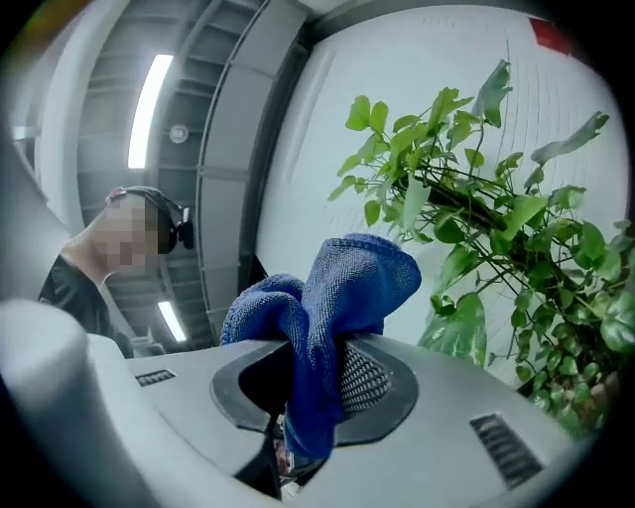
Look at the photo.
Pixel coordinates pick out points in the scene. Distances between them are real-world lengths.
> Between the spot at [202, 142] and the spot at [218, 279], what's the distance? Round it. Use a full sentence.
In the real scene, the spot at [202, 142] and the spot at [218, 279] are separated by 219 cm, point to point.
> Point to the cloth, then give the depth in centimetres. If something is missing from the image, reply NOT_FOUND.
[343, 288], 9 cm
> If I'm looking through this camera, how far away is the spot at [279, 246]? Round it. Use a full sentence.
Looking through the camera, the spot at [279, 246] is about 232 cm away.
